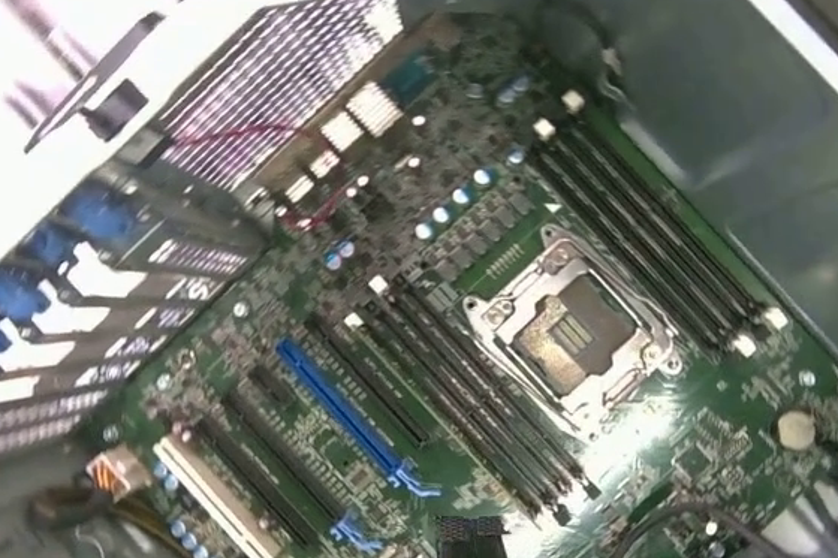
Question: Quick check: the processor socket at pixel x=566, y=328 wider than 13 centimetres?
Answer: No

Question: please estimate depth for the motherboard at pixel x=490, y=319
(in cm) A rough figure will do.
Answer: 31 centimetres

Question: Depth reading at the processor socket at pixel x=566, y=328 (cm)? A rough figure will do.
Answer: 31 centimetres

